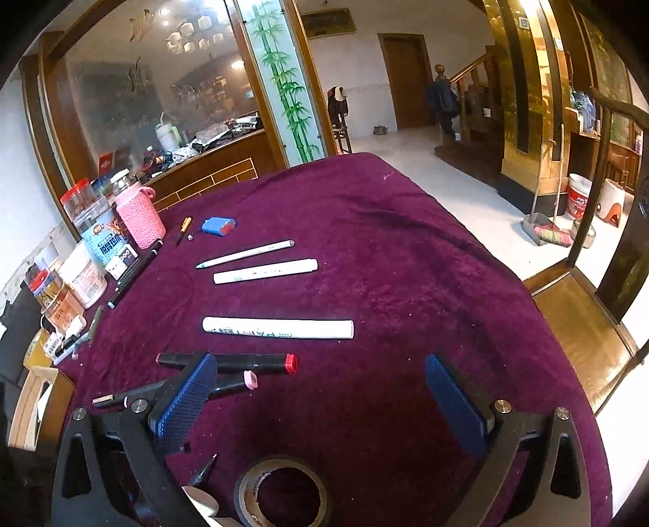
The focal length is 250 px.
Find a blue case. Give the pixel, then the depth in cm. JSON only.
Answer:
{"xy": [218, 225], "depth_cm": 39.2}

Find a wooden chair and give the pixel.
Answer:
(584, 324)

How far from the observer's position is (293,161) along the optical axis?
1228mm

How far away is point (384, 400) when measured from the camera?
0.145m

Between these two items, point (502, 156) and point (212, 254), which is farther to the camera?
point (502, 156)

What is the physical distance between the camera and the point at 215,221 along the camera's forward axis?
408mm

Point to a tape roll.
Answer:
(284, 493)

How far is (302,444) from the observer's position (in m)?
0.134

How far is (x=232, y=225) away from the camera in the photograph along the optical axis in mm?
399

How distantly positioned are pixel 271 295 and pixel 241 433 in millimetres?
140

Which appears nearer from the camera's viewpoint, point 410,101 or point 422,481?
point 422,481

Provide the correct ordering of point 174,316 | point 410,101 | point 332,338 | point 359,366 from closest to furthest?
point 359,366, point 332,338, point 174,316, point 410,101

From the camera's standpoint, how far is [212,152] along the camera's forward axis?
96.9cm

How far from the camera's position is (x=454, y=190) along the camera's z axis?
6.103 ft

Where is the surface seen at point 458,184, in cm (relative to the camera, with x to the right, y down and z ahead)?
(127.5, -87.6, 193.9)

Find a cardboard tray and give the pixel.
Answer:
(29,405)

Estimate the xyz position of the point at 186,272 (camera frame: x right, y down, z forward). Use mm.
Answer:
(-199, -10, 334)

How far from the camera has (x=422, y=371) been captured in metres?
0.152

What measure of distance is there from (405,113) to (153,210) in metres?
4.811

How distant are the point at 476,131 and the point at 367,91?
219.9 centimetres

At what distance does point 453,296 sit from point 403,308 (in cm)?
4.5

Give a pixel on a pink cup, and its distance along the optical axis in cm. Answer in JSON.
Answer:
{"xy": [140, 217], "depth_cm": 41.5}
